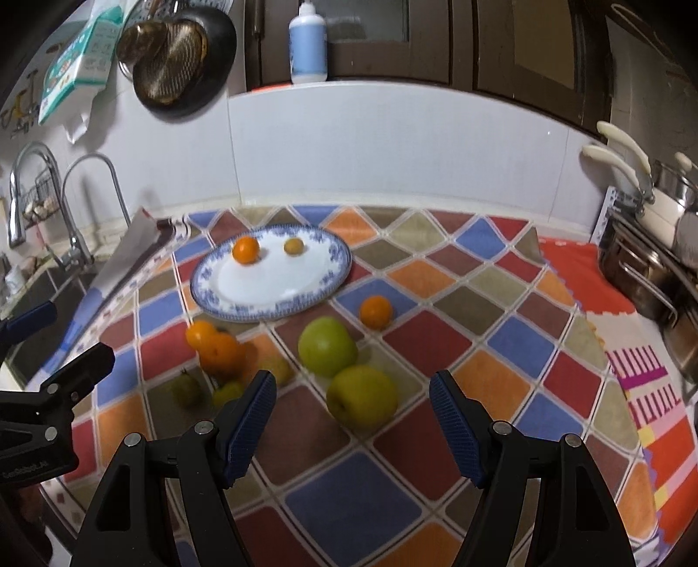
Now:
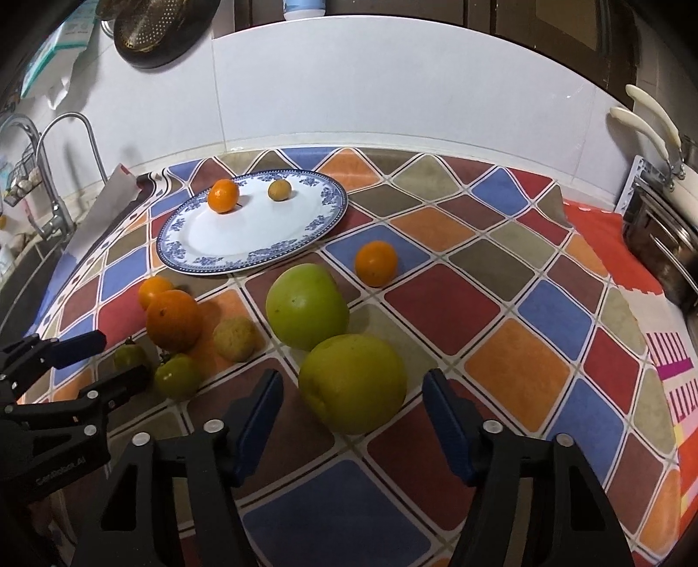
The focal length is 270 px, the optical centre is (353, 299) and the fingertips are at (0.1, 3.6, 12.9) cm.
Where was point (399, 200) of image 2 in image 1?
[393, 254]
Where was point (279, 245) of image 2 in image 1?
[300, 297]
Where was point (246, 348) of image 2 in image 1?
[281, 378]
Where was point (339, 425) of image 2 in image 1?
[353, 427]
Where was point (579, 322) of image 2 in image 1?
[542, 348]
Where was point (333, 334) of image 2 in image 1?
[347, 365]
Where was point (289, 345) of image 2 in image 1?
[316, 374]
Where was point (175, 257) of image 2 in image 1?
[211, 304]
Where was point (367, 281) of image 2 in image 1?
[368, 326]
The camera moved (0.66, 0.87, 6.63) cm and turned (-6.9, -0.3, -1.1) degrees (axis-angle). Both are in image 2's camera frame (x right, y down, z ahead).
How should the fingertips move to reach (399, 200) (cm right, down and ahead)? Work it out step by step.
In image 1: (393, 254)
Lens distortion: too large to triangulate
Estimated depth ≈ 30.1 cm
Right of the camera ≈ 5.5 cm
Down from the camera ≈ -11.8 cm
Offset = (right, down, depth) - fingertips = (5.5, -11.8, 30.1) - (0.1, 3.6, 12.9) = (5.4, -15.4, 17.2) cm
Between the fingers? no
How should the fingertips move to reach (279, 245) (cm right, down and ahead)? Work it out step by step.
In image 1: (300, 297)
Lens distortion: too large to triangulate
Estimated depth ≈ 22.0 cm
Right of the camera ≈ -6.2 cm
Down from the camera ≈ -4.6 cm
Offset = (right, down, depth) - fingertips = (-6.2, -4.6, 22.0) - (0.1, 3.6, 12.9) = (-6.3, -8.2, 9.1) cm
Between the fingers? no
